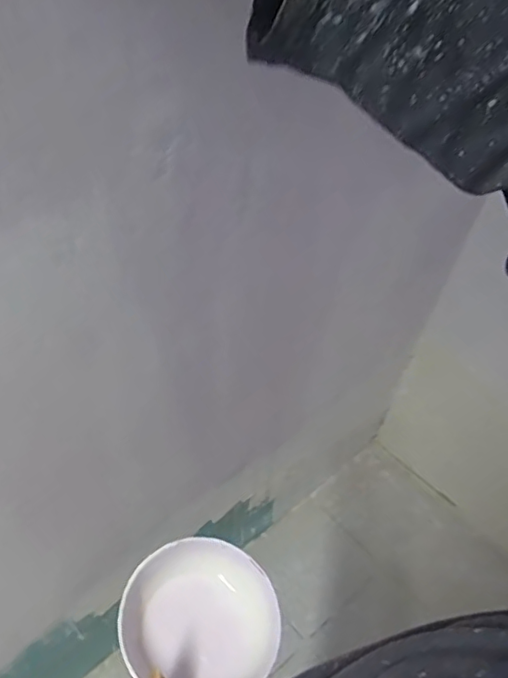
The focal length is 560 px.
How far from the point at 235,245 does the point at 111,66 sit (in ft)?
3.586

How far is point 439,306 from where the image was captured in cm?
141.1

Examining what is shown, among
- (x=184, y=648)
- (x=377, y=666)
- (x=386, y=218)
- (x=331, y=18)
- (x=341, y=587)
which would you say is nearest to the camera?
(x=331, y=18)

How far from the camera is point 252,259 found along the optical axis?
5.020 feet

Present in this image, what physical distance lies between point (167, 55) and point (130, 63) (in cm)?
3.4

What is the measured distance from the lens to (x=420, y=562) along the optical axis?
161.7 centimetres

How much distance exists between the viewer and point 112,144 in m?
0.453

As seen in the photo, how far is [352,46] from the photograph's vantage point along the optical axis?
27.8 centimetres

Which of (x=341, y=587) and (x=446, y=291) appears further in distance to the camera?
(x=341, y=587)

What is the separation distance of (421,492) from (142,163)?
1.477m

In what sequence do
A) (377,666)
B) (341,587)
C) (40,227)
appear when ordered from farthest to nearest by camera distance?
(341,587) > (40,227) > (377,666)

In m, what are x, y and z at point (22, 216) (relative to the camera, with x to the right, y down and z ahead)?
(-0.184, -0.096, 0.423)

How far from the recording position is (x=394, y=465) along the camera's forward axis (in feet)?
5.663

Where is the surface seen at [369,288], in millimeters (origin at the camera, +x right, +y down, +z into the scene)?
(280, -123, 1465)

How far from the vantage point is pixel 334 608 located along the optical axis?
154.1 cm

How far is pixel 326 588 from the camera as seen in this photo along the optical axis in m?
1.565

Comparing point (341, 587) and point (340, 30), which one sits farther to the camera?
point (341, 587)

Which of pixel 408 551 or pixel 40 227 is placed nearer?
pixel 40 227

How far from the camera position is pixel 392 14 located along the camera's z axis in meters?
0.264

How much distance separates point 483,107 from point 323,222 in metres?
1.085

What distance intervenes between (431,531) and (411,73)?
5.218 feet

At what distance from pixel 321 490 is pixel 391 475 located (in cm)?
22.1

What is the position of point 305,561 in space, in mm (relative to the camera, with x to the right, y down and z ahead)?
(138, 634, 1588)
